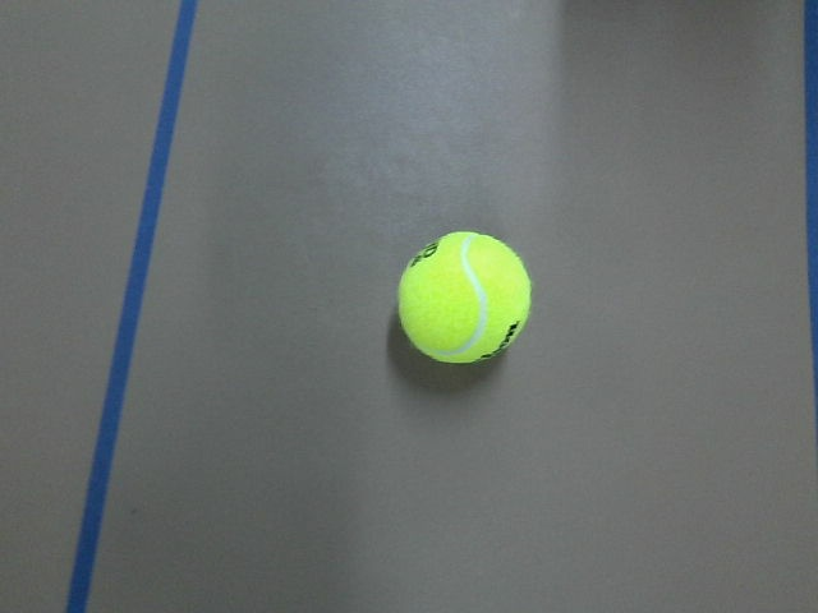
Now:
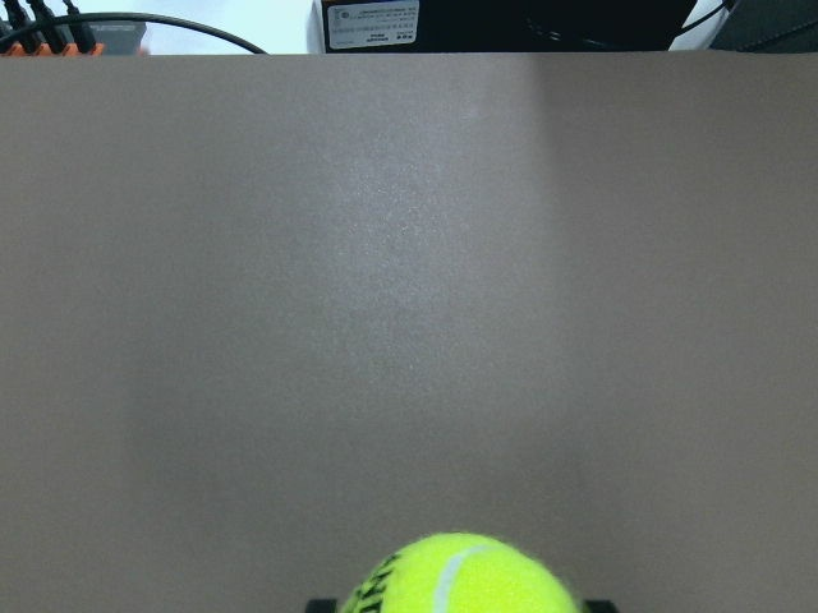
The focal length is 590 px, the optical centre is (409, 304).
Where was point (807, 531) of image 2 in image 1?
[618, 312]
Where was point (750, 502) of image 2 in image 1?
[588, 292]
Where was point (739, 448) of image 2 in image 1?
[589, 261]
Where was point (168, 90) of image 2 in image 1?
out of view
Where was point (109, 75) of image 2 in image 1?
out of view
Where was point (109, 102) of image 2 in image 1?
out of view
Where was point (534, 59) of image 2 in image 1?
out of view
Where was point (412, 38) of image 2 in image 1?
out of view
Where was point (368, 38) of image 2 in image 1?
out of view
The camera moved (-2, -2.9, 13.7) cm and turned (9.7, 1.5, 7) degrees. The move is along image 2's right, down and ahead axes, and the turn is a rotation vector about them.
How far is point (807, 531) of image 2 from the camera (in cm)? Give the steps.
Match in image 1: (618, 312)
Lens distortion: small
Corrected for the turn = (618, 312) rotated by (-9.7, -1.5, -7) degrees = (609, 387)
Parallax in x = 609 - 807 = -198 px
Pixels from centre = 609 - 409 = 200 px
Depth = (focal length × move right - pixels from centre × move ahead) / parallax = (590 × (-2) - 200 × 13.7) / (-198) = (-1180 - 2740) / (-198) = -3920 / (-198) = 19.8 cm
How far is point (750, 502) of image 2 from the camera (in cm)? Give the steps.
Match in image 1: (588, 292)
Lens distortion: small
Corrected for the turn = (588, 292) rotated by (-9.7, -1.5, -7) degrees = (576, 371)
Parallax in x = 576 - 750 = -174 px
Pixels from centre = 576 - 409 = 167 px
Depth = (focal length × move right - pixels from centre × move ahead) / parallax = (590 × (-2) - 167 × 13.7) / (-174) = (-1180 - 2287.9) / (-174) = -3467.9 / (-174) = 19.9 cm
